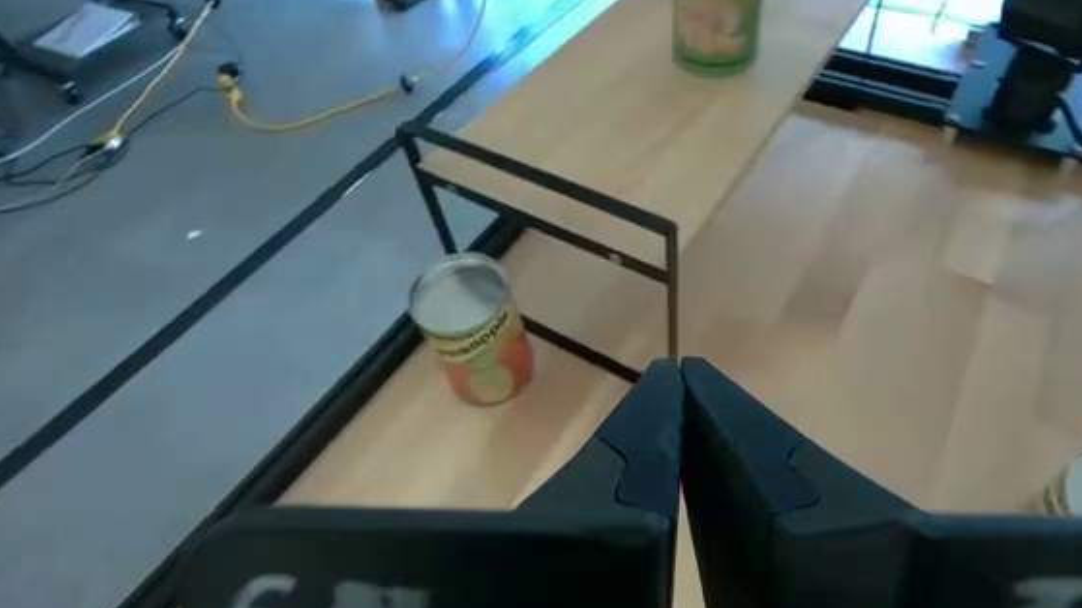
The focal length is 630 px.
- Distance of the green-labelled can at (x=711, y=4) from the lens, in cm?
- Roughly 43.6 cm
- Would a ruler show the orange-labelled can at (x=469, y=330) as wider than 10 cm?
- No
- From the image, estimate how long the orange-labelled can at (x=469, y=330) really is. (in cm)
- Roughly 11.5 cm
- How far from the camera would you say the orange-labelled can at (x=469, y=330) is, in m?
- Roughly 0.402 m
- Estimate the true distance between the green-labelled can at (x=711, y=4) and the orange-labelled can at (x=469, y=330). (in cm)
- Roughly 27.8 cm
